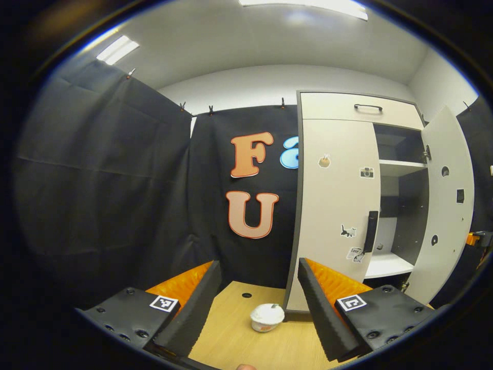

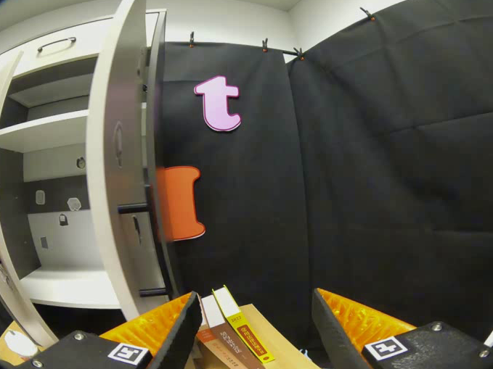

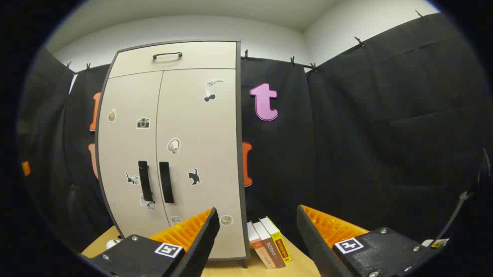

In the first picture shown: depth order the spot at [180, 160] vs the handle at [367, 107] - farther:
spot at [180, 160]
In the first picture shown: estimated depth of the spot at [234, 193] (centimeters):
106
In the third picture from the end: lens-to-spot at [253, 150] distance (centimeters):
105
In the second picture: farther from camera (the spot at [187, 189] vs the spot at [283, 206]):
spot at [283, 206]
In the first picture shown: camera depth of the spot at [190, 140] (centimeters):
117
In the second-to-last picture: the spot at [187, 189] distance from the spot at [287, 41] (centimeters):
144
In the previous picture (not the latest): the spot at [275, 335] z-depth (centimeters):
63
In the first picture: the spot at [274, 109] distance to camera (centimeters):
106
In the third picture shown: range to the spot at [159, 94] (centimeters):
50
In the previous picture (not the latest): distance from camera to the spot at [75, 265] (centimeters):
57
